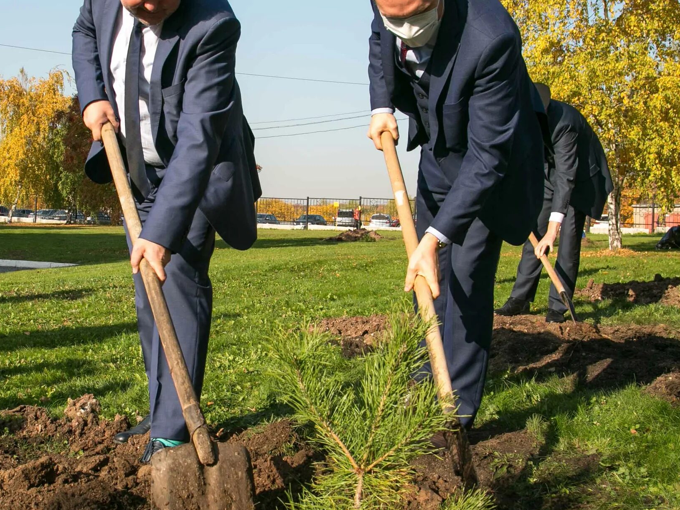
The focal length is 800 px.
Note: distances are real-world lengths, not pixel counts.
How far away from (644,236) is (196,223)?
34.0 m

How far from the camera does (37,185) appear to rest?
43428 millimetres

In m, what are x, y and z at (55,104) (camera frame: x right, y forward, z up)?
(-15.93, 42.86, 8.44)

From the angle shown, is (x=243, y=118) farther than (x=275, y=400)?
No

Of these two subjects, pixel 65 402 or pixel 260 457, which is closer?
pixel 260 457

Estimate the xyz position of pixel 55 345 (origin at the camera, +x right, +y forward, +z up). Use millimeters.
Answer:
(-2210, 6026, -712)

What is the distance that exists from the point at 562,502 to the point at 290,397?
1222 millimetres

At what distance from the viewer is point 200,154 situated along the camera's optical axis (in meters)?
2.86

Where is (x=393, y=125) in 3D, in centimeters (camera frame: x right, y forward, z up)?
(24, 377, 61)

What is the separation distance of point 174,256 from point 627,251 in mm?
18261

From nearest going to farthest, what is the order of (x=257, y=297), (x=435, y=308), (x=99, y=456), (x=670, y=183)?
(x=99, y=456) < (x=435, y=308) < (x=257, y=297) < (x=670, y=183)

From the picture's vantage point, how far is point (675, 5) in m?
21.7

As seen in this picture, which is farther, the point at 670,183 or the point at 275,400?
the point at 670,183

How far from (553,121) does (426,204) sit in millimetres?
3336

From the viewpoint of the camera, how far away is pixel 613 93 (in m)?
20.8

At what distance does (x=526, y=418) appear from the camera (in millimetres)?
4179

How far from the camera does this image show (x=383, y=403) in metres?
2.50

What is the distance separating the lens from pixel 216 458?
257 cm

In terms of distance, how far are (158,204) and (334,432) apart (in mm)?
999

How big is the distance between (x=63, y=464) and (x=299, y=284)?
8141 millimetres

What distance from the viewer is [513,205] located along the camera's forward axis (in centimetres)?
366

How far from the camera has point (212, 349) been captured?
582cm

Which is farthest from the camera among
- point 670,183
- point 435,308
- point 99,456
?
point 670,183
